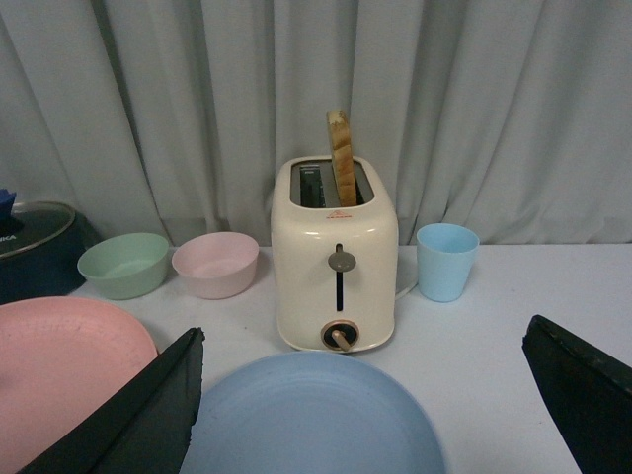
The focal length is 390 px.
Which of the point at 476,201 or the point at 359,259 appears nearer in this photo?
the point at 359,259

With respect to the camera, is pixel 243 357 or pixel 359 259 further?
pixel 243 357

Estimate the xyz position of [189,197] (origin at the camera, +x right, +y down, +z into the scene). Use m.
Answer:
(-0.188, -0.066, 0.580)

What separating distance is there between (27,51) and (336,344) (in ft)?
1.602

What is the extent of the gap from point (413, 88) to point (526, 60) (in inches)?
5.23

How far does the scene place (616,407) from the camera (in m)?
0.072

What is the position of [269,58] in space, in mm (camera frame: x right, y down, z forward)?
(-57, -219, 469)

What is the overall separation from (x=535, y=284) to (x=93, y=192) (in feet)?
2.098

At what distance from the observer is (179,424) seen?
3.31 inches

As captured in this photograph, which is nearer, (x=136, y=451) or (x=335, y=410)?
(x=136, y=451)

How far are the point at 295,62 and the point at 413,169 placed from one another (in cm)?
20.9

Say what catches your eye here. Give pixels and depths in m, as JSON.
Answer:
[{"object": "light blue plate", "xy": [316, 416], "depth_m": 0.362}, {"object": "light blue cup", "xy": [446, 259], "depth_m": 0.466}]

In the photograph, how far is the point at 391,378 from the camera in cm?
36.6

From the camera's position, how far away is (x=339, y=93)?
49.0 centimetres

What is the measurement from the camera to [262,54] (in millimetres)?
463

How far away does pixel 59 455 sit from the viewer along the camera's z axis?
0.062 m

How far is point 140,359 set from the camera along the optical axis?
40.6cm

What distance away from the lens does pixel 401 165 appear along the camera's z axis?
0.536m
